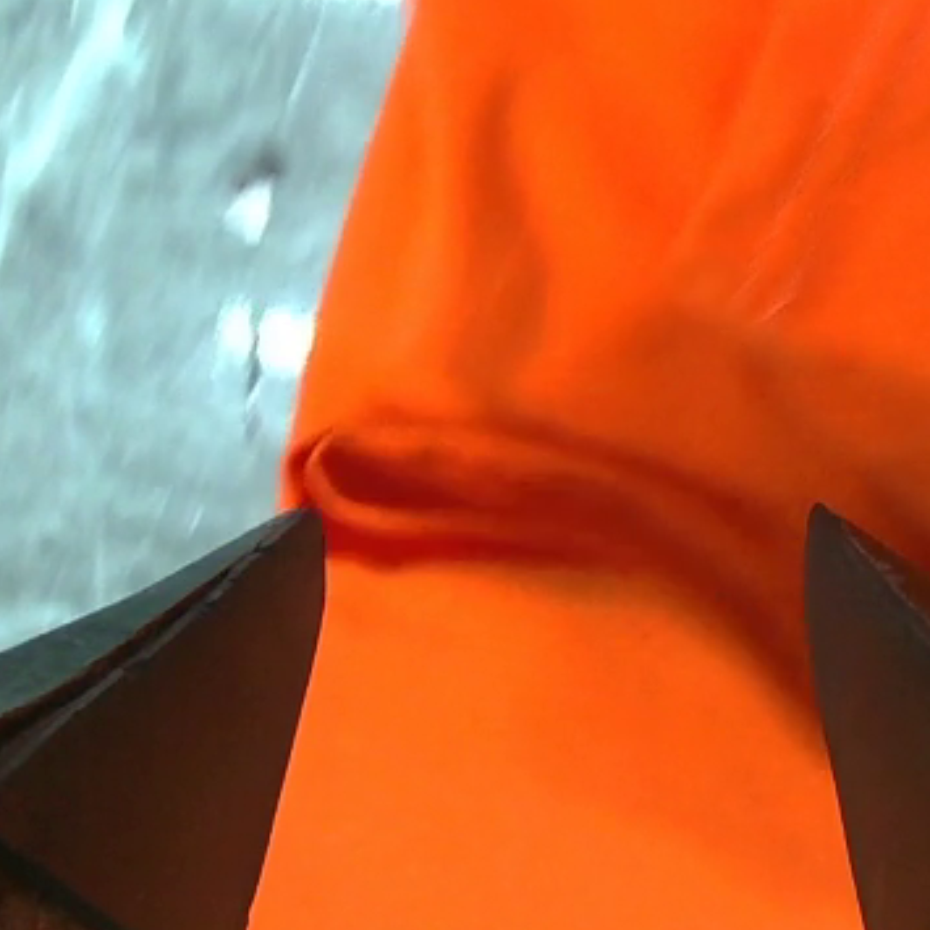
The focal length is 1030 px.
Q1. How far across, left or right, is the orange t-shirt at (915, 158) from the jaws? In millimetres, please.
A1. Right: 52 millimetres.

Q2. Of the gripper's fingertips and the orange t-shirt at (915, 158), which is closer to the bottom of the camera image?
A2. The gripper's fingertips.

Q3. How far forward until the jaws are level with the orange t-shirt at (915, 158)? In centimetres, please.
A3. Approx. 4.4 centimetres.

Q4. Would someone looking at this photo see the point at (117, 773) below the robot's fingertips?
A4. Yes.

